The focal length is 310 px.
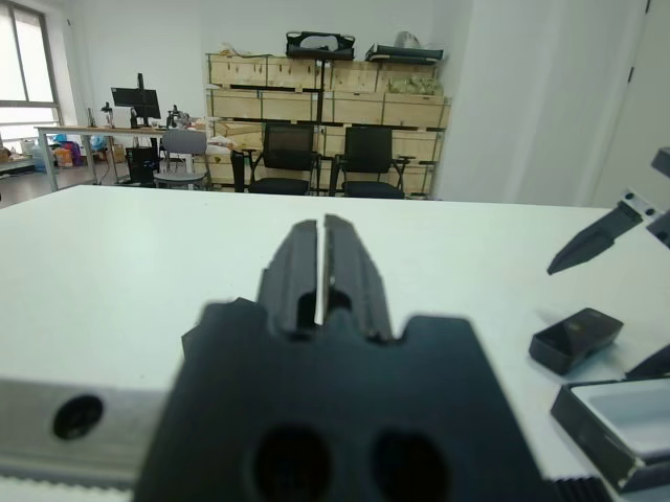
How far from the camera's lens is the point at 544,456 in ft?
0.49

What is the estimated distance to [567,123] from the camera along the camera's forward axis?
225.9 centimetres

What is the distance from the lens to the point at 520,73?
88.72 inches

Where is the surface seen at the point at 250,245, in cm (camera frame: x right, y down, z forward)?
(-9.0, -1.1, 40.5)

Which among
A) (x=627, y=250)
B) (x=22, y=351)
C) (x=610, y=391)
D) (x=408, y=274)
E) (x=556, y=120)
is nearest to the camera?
(x=610, y=391)

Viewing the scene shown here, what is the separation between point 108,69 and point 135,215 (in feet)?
13.70

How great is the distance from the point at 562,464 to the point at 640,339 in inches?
6.88

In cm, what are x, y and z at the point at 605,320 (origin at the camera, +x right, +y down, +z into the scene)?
(22.5, 5.3, 23.8)

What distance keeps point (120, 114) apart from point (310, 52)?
1.99m

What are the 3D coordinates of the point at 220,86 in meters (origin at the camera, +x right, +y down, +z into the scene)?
(-0.928, -1.571, 2.893)

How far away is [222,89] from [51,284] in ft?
10.23

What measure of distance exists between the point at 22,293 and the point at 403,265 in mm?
380

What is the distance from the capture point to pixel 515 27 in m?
2.18

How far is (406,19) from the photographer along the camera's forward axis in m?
2.92

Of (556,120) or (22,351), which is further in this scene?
(556,120)

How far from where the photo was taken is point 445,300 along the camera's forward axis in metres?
0.29

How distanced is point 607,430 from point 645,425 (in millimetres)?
26

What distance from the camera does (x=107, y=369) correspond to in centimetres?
19.6

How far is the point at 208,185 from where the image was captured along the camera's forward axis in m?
2.77

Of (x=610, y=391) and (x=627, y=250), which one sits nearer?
(x=610, y=391)

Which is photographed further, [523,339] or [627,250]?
[627,250]

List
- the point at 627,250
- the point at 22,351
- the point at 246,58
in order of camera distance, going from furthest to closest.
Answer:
the point at 246,58, the point at 627,250, the point at 22,351

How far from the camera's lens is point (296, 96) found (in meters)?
2.83
